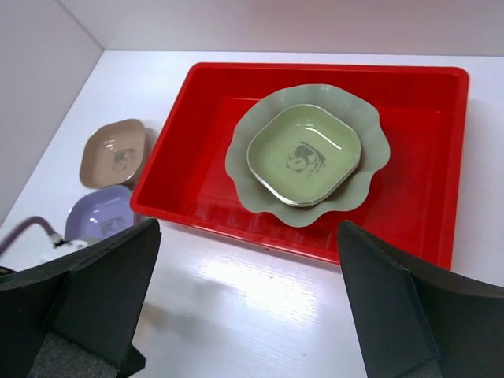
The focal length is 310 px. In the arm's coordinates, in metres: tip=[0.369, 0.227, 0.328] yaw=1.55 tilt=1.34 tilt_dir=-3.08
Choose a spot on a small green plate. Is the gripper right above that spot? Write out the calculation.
Small green plate: at (305, 153)
Spot straight below the gripper: (327, 298)
Offset right in the image: about -0.011 m
Offset up in the image: about 0.206 m
Image right, in the arm's axes = (cos(yaw), sin(yaw)) = (cos(1.55), sin(1.55)) = (0.021, 1.000)
Image up, in the arm's axes = (-sin(yaw), cos(yaw)) = (-1.000, 0.021)
Move = offset right * image right + offset up * image up = -0.011 * (0.021, 1.000) + 0.206 * (-1.000, 0.021) = (-0.206, -0.007) m
Target = tip + move = (0.369, 0.227) + (-0.206, -0.007) = (0.163, 0.220) m
Length of the move = sqrt((-0.206)^2 + (-0.007)^2) = 0.206 m
Lined up (within 0.02 m)? 0.206 >= 0.02, so no
